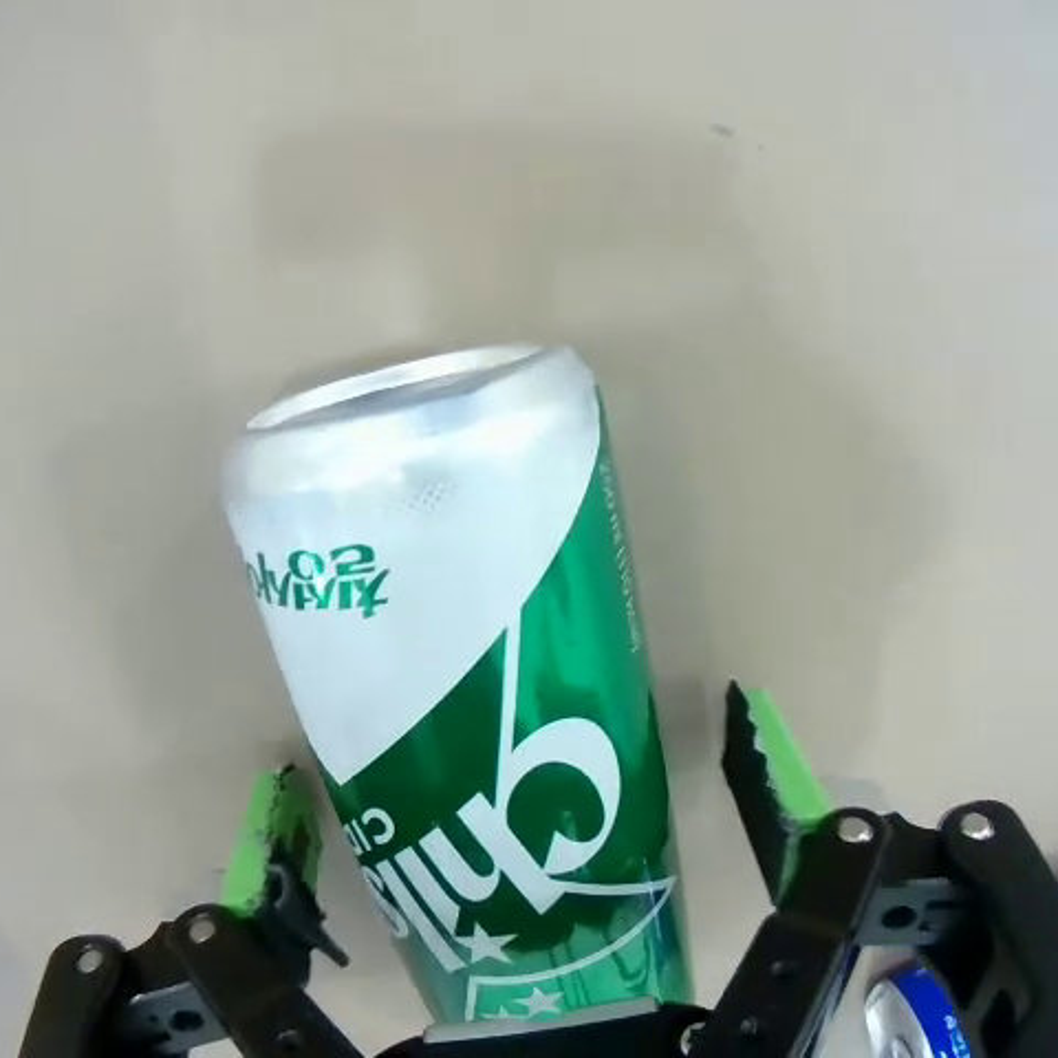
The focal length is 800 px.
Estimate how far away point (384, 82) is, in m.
0.111
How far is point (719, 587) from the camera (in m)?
0.141
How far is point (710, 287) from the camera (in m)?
0.124
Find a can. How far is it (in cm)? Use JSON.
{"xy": [426, 519], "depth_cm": 8.4}
